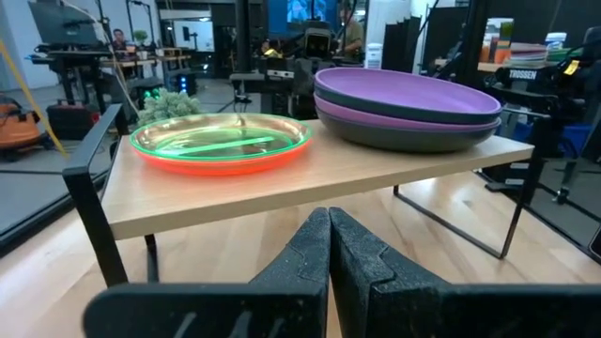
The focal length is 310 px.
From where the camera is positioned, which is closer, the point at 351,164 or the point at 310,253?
the point at 310,253

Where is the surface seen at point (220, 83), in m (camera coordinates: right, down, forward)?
(-1.480, -1.592, 5.424)

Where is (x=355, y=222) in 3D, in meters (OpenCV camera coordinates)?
(0.016, 0.015, 0.092)

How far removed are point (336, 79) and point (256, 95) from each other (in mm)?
806

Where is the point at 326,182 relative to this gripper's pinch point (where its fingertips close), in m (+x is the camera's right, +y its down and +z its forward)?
(0.007, -0.011, 0.118)

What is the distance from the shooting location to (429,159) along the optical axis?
0.915ft

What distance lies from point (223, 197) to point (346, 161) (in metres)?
0.116

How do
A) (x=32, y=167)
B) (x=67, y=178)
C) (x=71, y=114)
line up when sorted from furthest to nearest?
(x=71, y=114) → (x=32, y=167) → (x=67, y=178)

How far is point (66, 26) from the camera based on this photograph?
9.947 ft

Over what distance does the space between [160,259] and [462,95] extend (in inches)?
16.27

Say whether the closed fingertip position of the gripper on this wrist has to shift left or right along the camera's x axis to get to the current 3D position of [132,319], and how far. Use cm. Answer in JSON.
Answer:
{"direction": "left", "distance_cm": 3.0}

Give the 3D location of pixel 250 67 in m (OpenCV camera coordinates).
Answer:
(-0.192, -0.383, 1.106)

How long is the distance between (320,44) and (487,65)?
2.561m

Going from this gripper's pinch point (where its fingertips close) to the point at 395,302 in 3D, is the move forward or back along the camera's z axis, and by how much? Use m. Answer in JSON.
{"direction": "back", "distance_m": 0.060}

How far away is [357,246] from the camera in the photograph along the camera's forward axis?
7.5 centimetres

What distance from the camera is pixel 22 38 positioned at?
353.0cm

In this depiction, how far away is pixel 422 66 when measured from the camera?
11.601 feet

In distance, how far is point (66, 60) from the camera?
3.336 meters

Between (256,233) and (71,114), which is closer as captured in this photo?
(256,233)

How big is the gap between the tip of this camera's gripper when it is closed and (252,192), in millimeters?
110

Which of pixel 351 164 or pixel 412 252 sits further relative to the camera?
pixel 412 252

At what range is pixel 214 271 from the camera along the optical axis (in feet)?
1.135

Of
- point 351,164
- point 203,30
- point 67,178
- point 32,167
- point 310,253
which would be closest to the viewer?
point 310,253

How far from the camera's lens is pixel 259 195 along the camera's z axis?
0.676 ft

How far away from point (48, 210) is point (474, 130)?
54.5cm

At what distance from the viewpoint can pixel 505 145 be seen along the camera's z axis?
0.321m

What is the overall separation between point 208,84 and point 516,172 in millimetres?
5390
